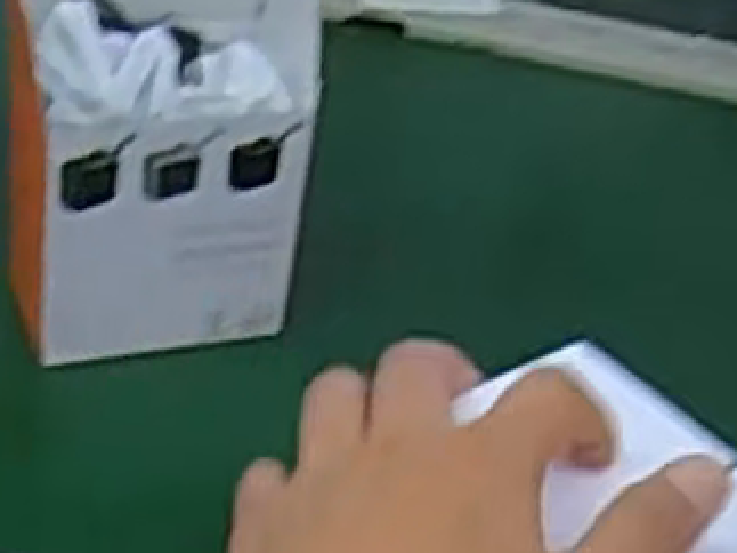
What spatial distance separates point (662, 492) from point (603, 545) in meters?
0.02

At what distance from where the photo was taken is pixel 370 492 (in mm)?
397

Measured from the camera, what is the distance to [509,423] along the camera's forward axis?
420mm

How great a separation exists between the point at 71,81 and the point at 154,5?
61mm

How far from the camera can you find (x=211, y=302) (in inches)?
26.05

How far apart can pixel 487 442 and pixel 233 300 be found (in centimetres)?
26.9

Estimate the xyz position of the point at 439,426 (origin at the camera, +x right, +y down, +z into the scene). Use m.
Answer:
(0.017, 0.037, 0.423)

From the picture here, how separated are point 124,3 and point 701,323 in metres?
0.42

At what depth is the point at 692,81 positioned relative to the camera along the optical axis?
878 millimetres

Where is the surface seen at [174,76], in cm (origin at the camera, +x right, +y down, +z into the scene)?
(-7.0, -7.1, 60.9)

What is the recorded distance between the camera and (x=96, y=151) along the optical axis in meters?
0.60

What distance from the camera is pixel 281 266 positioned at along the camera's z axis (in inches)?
26.03

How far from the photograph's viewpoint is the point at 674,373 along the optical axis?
0.93 m

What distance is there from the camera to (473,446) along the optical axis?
0.41m

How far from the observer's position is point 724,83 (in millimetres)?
875

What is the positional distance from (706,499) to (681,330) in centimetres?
51.6

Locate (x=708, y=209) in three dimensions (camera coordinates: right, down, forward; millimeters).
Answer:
(179, -36, 908)

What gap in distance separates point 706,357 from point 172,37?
1.385 ft
